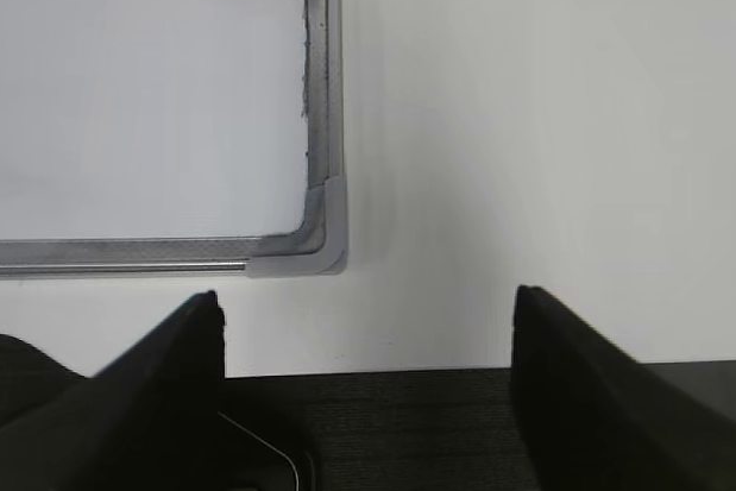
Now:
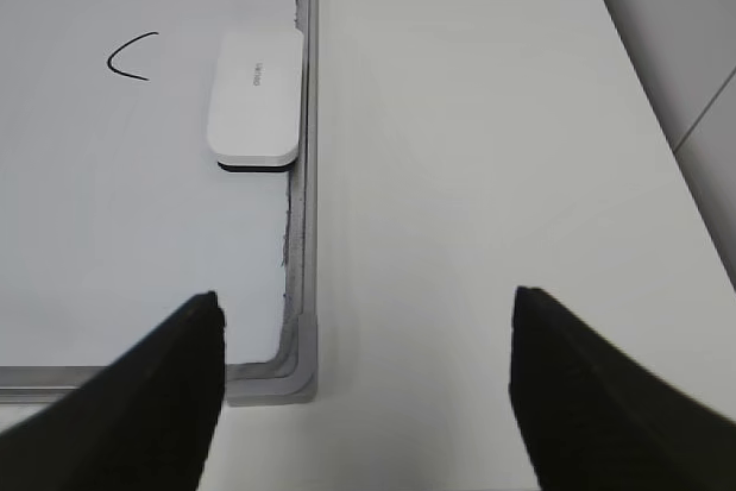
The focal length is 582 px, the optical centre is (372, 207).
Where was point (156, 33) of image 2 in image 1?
out of view
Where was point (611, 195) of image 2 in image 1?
[715, 16]
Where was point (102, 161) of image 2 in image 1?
out of view
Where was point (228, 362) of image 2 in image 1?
[248, 231]
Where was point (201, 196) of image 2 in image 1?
[198, 21]
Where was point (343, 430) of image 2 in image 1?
[376, 304]
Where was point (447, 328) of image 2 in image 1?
[495, 192]
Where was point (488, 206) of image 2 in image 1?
[556, 32]
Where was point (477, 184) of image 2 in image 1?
[545, 1]
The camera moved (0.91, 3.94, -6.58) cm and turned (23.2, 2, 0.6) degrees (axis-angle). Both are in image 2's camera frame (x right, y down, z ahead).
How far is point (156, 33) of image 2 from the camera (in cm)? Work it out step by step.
Same point in image 1: out of view, so can't triangulate
Depth by eye ≈ 48.4 cm
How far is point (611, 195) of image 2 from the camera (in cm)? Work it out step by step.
Same point in image 1: (715, 16)
Lens distortion: small
Without the rotation = (715, 16) rotated by (-23.2, -2, -0.6) degrees = (672, 256)
Disparity in x = 672 - 611 = 61 px
Pixels from centre = 672 - 372 = 300 px
Depth = (focal length · move right - pixels from centre · move ahead) / disparity = (582 · 0.91 - 300 · (-6.58)) / 61 = (529.62 - (-1974)) / 61 = 2503.62 / 61 = 41.0 cm
